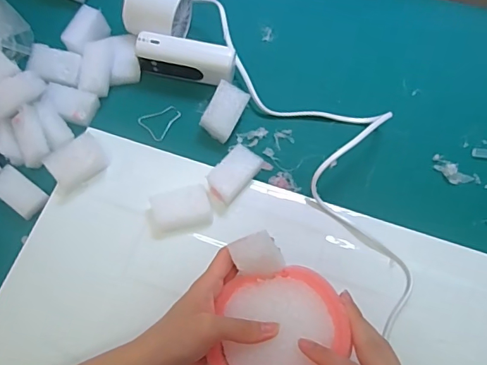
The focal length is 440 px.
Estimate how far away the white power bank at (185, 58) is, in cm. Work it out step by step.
Edges: (135, 50), (235, 69)
Physical size ≈ 10.2 cm
Size in pixels = √((235 - 135)² + (69 - 50)²) = 102 px
Depth = focal length × physical size / size in pixels = 440 × 10.2 / 102 = 44.0 cm
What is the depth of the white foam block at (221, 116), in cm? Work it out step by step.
Edges: (236, 87), (210, 136)
Physical size ≈ 5.5 cm
Size in pixels = √((236 - 210)² + (136 - 87)²) = 55 px
Depth = focal length × physical size / size in pixels = 440 × 5.5 / 55 = 44.0 cm
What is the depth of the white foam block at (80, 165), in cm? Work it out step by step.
Edges: (51, 176), (100, 144)
Physical size ≈ 5.2 cm
Size in pixels = √((100 - 51)² + (176 - 144)²) = 59 px
Depth = focal length × physical size / size in pixels = 440 × 5.2 / 59 = 38.8 cm
